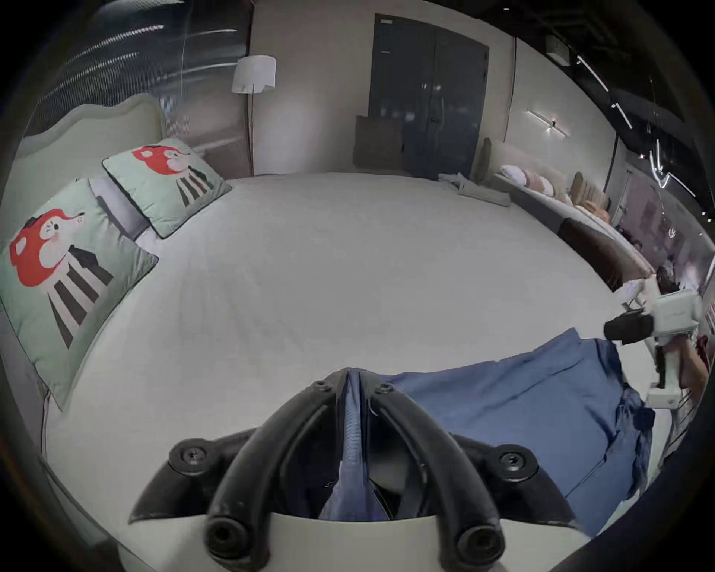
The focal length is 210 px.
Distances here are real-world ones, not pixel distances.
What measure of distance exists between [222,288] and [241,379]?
0.566 feet

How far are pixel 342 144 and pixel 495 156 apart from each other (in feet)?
6.27

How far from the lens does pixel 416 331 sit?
268 mm

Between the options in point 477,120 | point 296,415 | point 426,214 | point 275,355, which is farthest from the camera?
point 477,120

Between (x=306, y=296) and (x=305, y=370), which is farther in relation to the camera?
(x=306, y=296)

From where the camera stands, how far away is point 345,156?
7.016ft

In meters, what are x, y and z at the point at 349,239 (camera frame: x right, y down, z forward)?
(-0.019, -0.098, 0.438)

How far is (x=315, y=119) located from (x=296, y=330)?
245.4cm

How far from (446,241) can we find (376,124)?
1.44m

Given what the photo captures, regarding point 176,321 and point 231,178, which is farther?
point 231,178

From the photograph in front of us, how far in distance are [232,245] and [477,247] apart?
56.6 centimetres

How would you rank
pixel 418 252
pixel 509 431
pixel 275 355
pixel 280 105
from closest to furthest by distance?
pixel 509 431
pixel 275 355
pixel 418 252
pixel 280 105

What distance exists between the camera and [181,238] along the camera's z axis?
1.416 feet

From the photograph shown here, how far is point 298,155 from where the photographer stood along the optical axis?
6.672 feet

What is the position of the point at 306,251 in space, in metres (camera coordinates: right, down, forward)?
(-0.099, -0.065, 0.394)

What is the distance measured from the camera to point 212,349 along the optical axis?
0.734 feet

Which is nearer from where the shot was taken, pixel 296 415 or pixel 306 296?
pixel 296 415

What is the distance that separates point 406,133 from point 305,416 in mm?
2752

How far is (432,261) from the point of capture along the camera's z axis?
0.39 meters

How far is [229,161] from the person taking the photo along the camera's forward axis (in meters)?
1.54

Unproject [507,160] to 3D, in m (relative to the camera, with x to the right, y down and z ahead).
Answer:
(1.930, -1.622, 1.974)

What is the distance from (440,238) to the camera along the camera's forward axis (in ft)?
1.54

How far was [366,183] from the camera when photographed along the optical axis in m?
0.79
